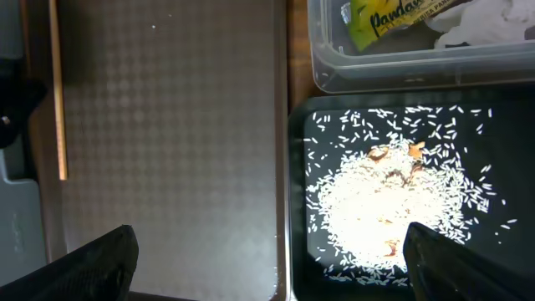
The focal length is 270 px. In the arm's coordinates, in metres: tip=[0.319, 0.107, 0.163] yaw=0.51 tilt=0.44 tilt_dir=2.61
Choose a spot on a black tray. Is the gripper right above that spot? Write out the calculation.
Black tray: at (507, 134)
Going straight down, the gripper lands at: (307, 176)
Error right in the image ~ 0.164 m
Error up in the image ~ 0.041 m
Image right, in the arm's axes = (cos(yaw), sin(yaw)) = (cos(0.51), sin(0.51)) = (0.873, 0.488)
Image up, in the arm's axes = (-sin(yaw), cos(yaw)) = (-0.488, 0.873)
Move = error right * image right + error up * image up = 0.164 * (0.873, 0.488) + 0.041 * (-0.488, 0.873) = (0.123, 0.116) m
Goal = tip + move = (0.319, 0.107) + (0.123, 0.116) = (0.442, 0.223) m
Distance to move = sqrt(0.123**2 + 0.116**2) = 0.169 m
Lined up (within 0.02 m)? 0.169 >= 0.02, so no
